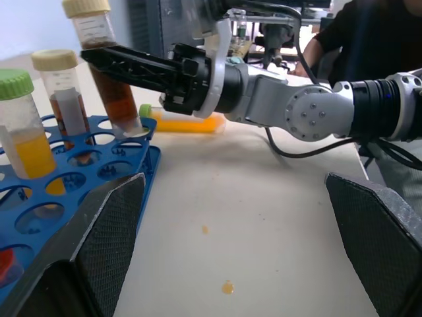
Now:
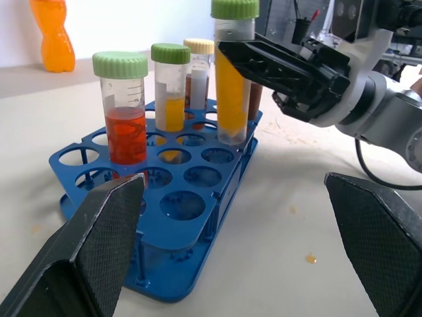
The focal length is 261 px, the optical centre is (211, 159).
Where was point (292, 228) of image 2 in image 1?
[205, 255]
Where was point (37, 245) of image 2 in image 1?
out of view
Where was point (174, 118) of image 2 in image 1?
[37, 160]
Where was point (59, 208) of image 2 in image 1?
out of view
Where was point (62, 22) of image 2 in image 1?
out of view
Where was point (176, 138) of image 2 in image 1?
[47, 184]
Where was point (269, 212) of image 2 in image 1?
[179, 241]
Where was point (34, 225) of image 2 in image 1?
out of view
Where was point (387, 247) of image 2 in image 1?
on the gripper
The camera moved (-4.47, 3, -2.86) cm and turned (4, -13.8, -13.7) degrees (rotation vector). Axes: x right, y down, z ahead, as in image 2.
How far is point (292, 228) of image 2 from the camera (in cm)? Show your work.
Match in image 1: (205, 255)
Lens distortion: small
Without the rotation = (205, 255) rotated by (-4, 13.8, 13.7) degrees = (243, 281)
Parallax in y = 281 - 228 = 53 px
Pixels from centre = 281 - 159 = 122 px
Depth = (focal length * move down - pixels from centre * move ahead) / parallax = (261 * 3 - 122 * (-2.86)) / 53 = (783 - (-348.92)) / 53 = 1131.92 / 53 = 21.4 cm
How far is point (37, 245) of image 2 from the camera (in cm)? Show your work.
Match in image 1: out of view, so can't triangulate
Depth by eye ~ 17.7 cm
